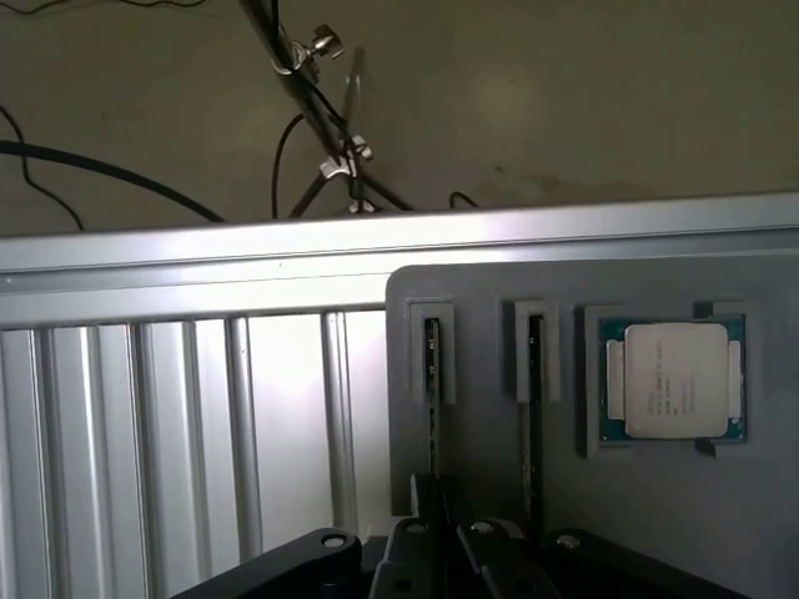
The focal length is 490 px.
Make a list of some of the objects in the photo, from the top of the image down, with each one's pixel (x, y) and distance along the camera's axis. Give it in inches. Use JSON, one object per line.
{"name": "black tripod stand", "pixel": [294, 61], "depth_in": 14.4}
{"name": "black cable", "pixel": [122, 172], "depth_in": 14.5}
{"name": "black cable", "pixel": [356, 191], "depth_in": 26.3}
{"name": "gray plastic tray", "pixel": [728, 516], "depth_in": 7.5}

